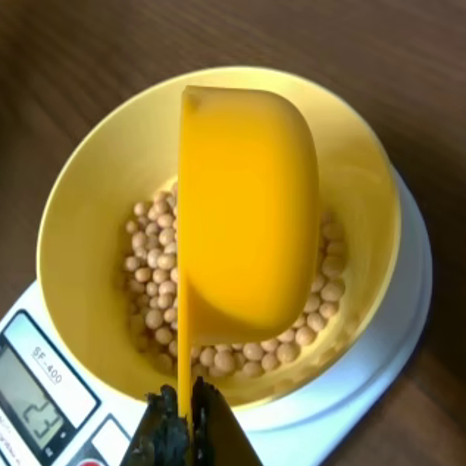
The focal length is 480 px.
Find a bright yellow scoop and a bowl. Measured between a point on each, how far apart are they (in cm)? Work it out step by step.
Bright yellow scoop: pixel (247, 171), depth: about 9.8 cm
Bowl: pixel (121, 166), depth: about 19.1 cm
Offset across the image: about 4.1 cm
Depth offset = 19.1 - 9.8 = 9.3 cm
Distance = sqrt(offset across the image^2 + depth offset^2) = sqrt(4.1^2 + 9.3^2) = 10.2 cm
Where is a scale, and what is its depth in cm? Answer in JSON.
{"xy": [52, 424], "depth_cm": 21.7}
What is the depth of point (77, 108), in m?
0.308
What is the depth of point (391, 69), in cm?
24.3
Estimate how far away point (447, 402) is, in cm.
18.5
